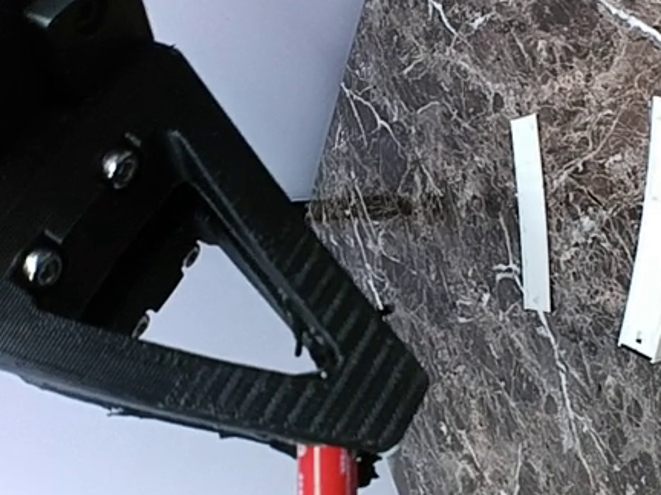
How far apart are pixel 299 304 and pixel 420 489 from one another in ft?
1.90

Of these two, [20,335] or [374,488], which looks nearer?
[20,335]

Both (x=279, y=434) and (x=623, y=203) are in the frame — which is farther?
(x=623, y=203)

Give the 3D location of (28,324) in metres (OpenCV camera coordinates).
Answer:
(-0.045, 0.012, 0.069)

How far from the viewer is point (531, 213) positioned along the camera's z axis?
38.1 cm

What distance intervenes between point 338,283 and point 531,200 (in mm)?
336

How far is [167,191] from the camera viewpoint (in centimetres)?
9.3

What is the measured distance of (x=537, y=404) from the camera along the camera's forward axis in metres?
0.39

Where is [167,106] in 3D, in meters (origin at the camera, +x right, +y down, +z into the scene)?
(-0.028, -0.024, 0.085)

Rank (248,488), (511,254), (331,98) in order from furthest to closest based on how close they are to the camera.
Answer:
(331,98) > (248,488) > (511,254)

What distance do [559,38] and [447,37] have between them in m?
0.15

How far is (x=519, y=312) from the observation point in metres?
0.41

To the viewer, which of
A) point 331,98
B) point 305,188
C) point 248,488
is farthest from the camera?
point 305,188

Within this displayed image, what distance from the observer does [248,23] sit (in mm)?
675

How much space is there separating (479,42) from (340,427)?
0.42 metres

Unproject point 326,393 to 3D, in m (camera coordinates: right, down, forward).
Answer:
(-0.001, 0.022, 0.077)

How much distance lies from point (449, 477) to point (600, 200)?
0.34 m

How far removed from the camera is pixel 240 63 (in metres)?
0.72

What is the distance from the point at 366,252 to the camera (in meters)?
0.68

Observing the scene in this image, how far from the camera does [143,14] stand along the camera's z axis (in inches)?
3.30

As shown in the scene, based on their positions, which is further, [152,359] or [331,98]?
[331,98]

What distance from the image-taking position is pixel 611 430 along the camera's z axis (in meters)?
0.32
